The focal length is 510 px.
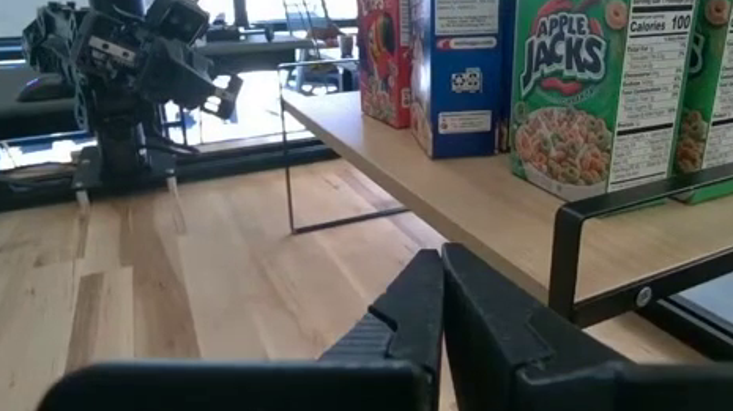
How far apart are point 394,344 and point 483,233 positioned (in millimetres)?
162

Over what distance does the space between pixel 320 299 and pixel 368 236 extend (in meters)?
0.12

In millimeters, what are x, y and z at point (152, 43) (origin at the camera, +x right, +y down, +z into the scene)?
(-217, -166, 524)

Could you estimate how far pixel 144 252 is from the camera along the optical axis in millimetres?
537

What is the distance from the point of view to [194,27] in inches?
22.79

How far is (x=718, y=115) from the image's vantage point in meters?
0.22

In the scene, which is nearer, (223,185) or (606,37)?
(606,37)

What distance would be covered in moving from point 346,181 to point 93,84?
333 mm

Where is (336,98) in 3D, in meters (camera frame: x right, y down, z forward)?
(-0.028, -0.105, 0.500)

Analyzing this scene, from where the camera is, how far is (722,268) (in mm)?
199

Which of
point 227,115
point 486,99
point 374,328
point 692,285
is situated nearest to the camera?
point 374,328

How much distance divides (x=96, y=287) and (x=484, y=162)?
0.37 m

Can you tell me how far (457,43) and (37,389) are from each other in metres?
0.35

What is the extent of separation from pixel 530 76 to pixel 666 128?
0.07 metres

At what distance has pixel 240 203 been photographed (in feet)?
2.13

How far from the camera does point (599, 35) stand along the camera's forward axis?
0.20m

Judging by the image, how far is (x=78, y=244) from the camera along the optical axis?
0.56m

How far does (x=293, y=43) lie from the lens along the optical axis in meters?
1.12

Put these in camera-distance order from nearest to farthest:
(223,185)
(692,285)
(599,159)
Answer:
(692,285)
(599,159)
(223,185)

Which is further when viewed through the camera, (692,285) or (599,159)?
(599,159)

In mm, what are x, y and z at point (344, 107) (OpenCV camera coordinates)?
(-19, -89, 462)

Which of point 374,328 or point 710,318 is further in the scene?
point 710,318

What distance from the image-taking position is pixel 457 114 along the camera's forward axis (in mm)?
303
